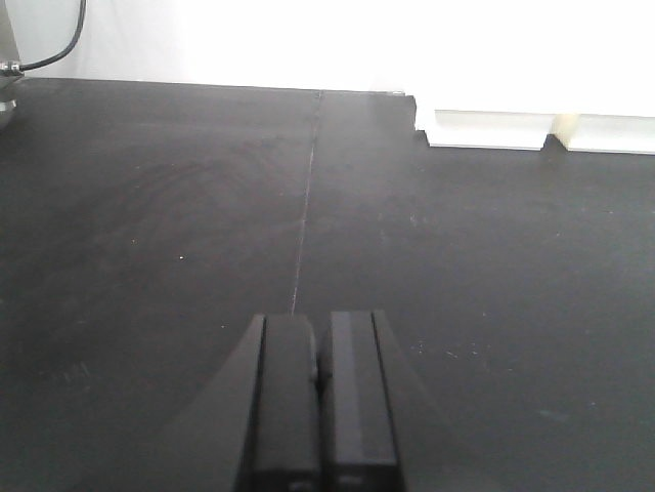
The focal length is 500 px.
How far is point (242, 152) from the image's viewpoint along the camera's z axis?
563 mm

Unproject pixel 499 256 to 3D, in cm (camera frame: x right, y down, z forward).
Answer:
(14.9, 2.7, 41.0)

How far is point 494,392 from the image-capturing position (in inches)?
11.61

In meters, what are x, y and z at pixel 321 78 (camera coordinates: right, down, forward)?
(0.008, -0.224, 0.779)

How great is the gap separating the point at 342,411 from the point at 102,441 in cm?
22.6

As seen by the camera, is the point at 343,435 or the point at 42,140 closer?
the point at 343,435

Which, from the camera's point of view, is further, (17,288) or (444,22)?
(444,22)

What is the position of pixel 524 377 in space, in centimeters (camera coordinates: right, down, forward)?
(12.5, 9.3, 30.5)

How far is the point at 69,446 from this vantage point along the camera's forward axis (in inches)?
10.09

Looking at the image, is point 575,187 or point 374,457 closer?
point 374,457

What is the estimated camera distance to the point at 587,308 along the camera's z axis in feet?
1.185

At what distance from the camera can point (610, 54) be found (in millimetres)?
711

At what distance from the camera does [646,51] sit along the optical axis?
2.172ft

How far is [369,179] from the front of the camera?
20.32 inches

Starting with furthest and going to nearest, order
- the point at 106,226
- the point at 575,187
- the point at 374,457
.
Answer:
the point at 575,187
the point at 106,226
the point at 374,457

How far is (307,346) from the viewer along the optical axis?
3.92 inches

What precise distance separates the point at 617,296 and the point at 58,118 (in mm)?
629

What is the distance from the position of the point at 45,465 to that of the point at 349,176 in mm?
362

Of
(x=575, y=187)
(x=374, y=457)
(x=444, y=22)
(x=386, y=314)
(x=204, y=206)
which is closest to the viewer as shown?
(x=374, y=457)

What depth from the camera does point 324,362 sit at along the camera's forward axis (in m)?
0.097

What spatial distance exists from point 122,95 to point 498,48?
21.27 inches

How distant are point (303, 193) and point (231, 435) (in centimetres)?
41.8

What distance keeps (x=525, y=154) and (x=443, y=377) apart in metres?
0.365
